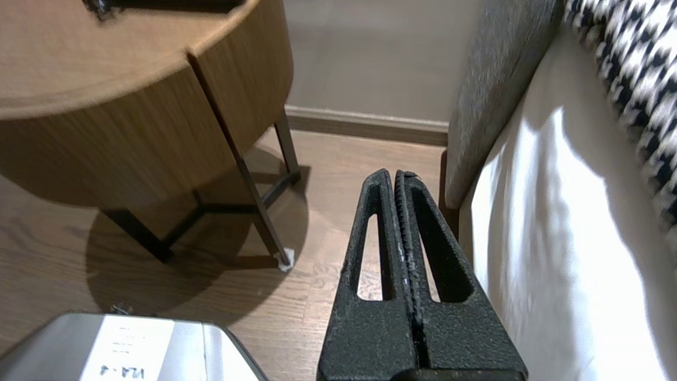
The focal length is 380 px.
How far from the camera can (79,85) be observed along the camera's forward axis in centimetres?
33.3

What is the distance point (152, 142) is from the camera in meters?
0.372

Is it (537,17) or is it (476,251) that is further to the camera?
(476,251)

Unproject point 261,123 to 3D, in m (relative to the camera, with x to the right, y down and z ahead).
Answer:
(-0.098, -0.084, 0.481)

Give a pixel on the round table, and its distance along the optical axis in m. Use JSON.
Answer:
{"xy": [122, 138], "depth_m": 0.353}

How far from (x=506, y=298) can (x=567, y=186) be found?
0.148 m

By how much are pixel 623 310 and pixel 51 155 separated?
492 mm

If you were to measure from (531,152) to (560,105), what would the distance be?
5.9cm

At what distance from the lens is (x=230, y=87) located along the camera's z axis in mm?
400

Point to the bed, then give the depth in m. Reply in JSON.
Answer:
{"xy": [536, 243], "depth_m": 0.375}

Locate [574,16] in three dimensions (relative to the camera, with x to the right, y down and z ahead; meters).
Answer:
(0.215, -0.159, 0.334)

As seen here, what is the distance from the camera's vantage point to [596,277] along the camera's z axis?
28.7 centimetres

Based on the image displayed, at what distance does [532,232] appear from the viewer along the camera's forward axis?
38.6 cm

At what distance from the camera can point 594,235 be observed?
300 millimetres

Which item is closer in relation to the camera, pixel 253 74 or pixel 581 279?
pixel 581 279

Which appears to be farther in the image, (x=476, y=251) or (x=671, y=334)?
(x=476, y=251)

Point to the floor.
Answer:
(327, 156)

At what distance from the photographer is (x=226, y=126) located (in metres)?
0.427

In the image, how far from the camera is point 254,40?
395 millimetres

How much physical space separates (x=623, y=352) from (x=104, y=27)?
1.710 ft
